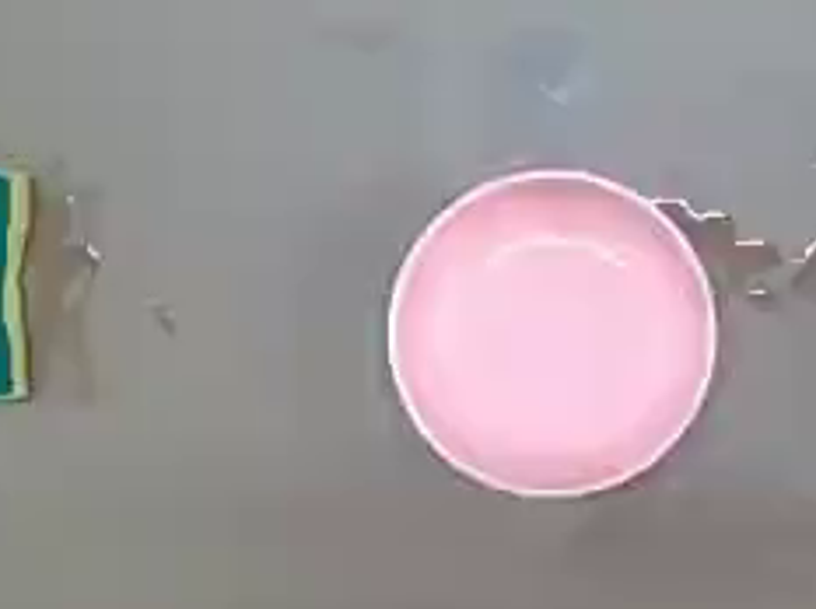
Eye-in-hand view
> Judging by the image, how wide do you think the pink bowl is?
about 0.139 meters
